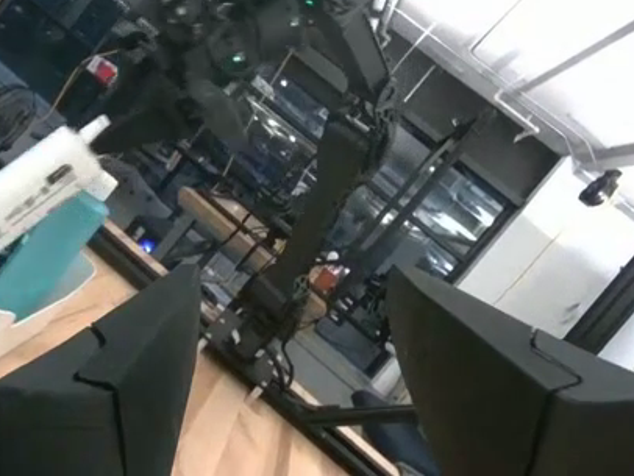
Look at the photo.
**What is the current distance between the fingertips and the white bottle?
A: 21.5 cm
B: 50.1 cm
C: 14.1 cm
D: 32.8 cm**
D

